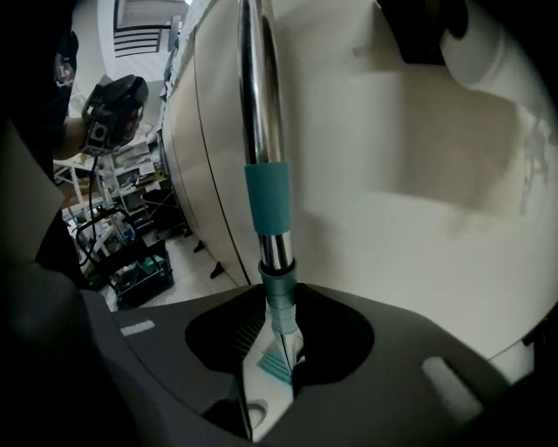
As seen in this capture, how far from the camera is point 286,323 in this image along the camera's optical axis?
0.10 m

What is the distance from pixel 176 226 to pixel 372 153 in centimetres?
234.5

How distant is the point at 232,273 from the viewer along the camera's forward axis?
2.819ft

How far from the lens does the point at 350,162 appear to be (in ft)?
0.44

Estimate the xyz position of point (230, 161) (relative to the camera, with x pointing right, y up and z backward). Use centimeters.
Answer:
(-12.5, 14.9, -30.2)

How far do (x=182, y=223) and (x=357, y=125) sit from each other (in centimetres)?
227.5

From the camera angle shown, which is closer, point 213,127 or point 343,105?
point 343,105

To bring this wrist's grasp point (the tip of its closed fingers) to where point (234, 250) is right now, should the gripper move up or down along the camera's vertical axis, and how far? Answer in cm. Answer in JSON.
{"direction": "down", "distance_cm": 7.7}

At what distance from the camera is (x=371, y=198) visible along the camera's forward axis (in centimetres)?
13.5

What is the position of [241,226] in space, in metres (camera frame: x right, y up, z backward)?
(-0.121, -0.018, -0.405)

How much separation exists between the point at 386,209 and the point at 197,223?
1.26m

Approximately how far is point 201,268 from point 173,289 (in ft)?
1.04

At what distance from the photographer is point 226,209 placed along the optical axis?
1.448ft

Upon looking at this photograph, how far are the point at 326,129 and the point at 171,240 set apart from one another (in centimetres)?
238.0

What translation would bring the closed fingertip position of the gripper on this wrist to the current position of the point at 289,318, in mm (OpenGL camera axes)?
(15, -31, 8)

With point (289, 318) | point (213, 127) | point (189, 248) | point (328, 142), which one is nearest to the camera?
point (289, 318)

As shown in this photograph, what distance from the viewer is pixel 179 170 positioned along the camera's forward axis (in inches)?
35.64

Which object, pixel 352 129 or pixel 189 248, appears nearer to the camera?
pixel 352 129

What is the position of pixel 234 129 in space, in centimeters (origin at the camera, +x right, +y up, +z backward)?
(-9.7, 19.4, -24.0)

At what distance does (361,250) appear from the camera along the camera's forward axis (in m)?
0.17

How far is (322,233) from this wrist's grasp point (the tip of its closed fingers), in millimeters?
129

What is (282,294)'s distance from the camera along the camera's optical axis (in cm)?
9.1

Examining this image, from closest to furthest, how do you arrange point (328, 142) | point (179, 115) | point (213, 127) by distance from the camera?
point (328, 142), point (213, 127), point (179, 115)

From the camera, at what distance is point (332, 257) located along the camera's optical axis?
0.690ft

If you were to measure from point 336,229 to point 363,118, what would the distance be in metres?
0.14

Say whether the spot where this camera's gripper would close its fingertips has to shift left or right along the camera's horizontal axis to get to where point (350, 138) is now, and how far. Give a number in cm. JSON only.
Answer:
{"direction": "right", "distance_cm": 8.3}

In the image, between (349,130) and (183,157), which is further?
(183,157)
